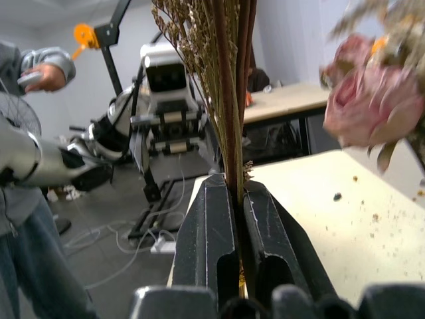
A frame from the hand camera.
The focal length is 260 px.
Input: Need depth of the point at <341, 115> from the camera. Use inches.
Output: The point at <341, 115> is at a depth of 5.7 inches.
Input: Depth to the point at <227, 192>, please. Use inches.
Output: Measured from the camera, the point at <227, 192> is 3.0 inches away.
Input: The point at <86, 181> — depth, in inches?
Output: The camera is separated from the point at <86, 181> by 15.8 inches.
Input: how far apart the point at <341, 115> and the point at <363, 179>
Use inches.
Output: Going straight from the point at <341, 115> to the point at <363, 179> covers 18.1 inches.
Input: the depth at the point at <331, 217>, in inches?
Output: The point at <331, 217> appears at a camera distance of 17.4 inches.
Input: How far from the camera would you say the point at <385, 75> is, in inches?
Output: The point at <385, 75> is at a depth of 4.9 inches.
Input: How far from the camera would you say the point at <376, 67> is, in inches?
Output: The camera is separated from the point at <376, 67> by 5.1 inches.
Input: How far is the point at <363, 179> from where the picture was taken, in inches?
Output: The distance from the camera to the point at <363, 179> is 20.9 inches.
